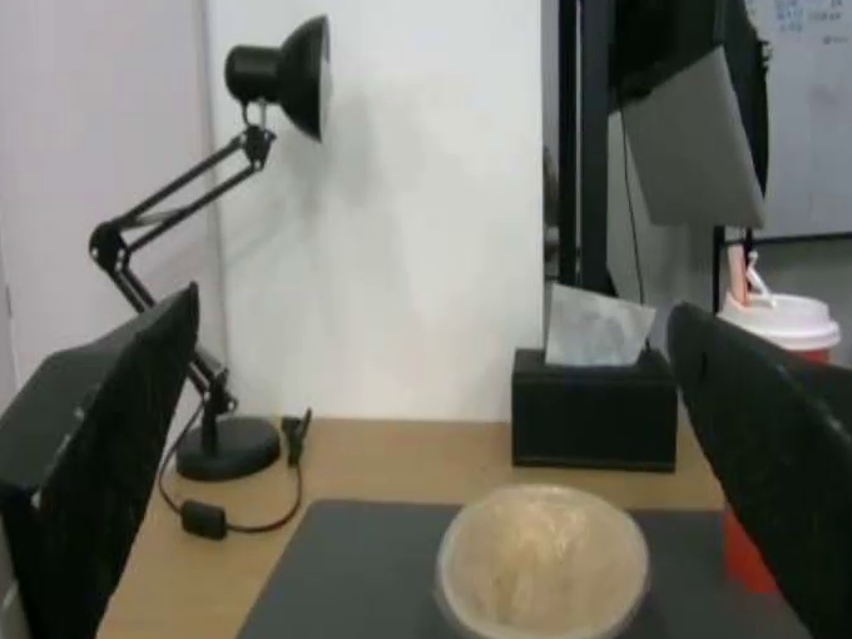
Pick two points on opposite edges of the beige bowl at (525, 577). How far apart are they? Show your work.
Real span: about 14.7 cm
Opposite edges: (447, 531), (618, 633)
Apparent span = sqrt((618 - 447)^2 + (633 - 531)^2) = 199 px
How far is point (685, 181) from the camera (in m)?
1.979
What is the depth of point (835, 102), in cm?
246.9
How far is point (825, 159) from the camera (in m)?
2.506
